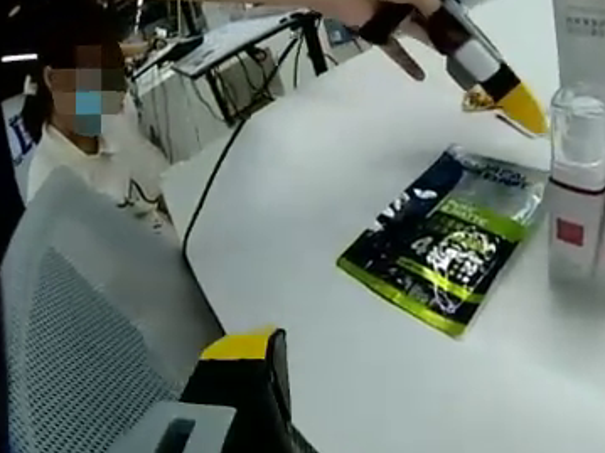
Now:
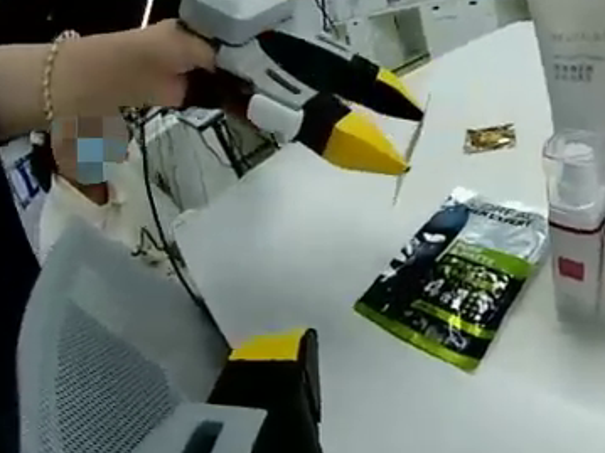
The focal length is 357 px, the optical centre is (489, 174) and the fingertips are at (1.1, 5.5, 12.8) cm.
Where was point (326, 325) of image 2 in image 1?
[307, 280]
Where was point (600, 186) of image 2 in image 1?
out of view
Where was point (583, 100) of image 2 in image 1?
[595, 55]
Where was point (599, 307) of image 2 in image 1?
[594, 276]
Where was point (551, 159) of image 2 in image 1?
[560, 108]
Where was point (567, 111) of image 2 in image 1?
[576, 65]
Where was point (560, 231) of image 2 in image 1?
[561, 190]
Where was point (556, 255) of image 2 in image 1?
[555, 216]
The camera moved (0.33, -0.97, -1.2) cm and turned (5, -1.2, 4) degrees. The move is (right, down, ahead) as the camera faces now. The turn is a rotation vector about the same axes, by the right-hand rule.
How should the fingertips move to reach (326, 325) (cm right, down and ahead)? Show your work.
In image 1: (307, 280)
Lens distortion: too large to triangulate
Depth by eye ≈ 24.1 cm
Right of the camera ≈ -12.8 cm
Down from the camera ≈ 11.9 cm
Offset = (right, down, depth) − fingertips = (-12.8, 11.9, 24.1) − (1.1, 5.5, 12.8) = (-13.9, 6.4, 11.3) cm
Between the fingers? no
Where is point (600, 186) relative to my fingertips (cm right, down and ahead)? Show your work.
In image 1: out of view, so can't triangulate
Depth by eye ≈ 16.2 cm
Right of the camera ≈ 5.2 cm
Down from the camera ≈ 0.5 cm
Offset = (right, down, depth) − fingertips = (5.2, 0.5, 16.2) − (1.1, 5.5, 12.8) = (4.1, -5.0, 3.4) cm
Between the fingers? no
